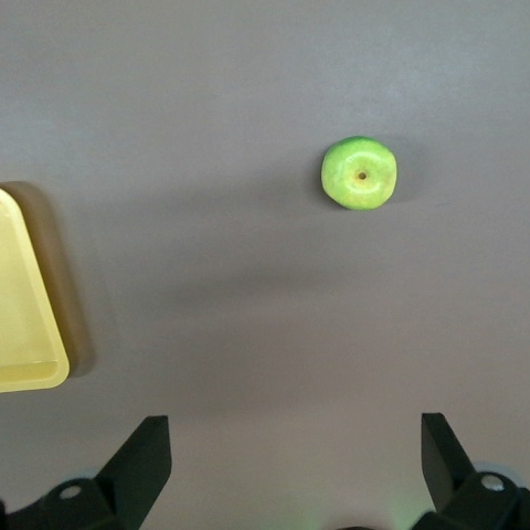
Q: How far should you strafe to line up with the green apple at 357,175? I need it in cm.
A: 4.7 centimeters right
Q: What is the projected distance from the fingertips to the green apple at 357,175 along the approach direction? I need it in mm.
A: 285 millimeters
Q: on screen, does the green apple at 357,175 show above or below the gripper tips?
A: above
